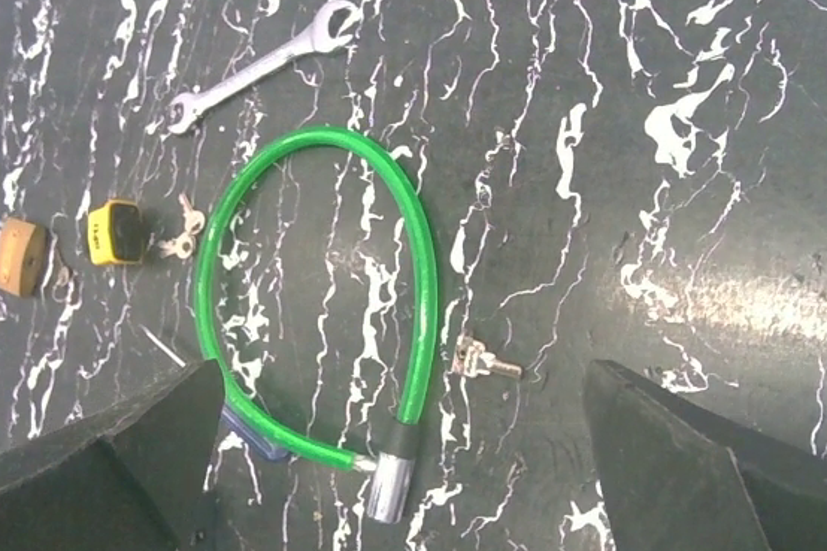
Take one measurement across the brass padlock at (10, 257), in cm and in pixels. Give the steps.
Physical span ≈ 6.7 cm
Edges: (5, 291), (17, 219)
Span in pixels = √((17 - 5)² + (291 - 219)²) = 73 px
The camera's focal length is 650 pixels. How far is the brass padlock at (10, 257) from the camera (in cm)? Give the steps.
Depth = focal length × physical span / span in pixels = 650 × 6.7 / 73 = 59.7 cm
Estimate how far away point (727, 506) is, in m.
0.08
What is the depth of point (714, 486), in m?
0.09
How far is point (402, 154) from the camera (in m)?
0.41
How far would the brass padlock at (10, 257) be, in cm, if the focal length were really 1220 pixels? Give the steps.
Depth = focal length × physical span / span in pixels = 1220 × 6.7 / 73 = 112.0 cm
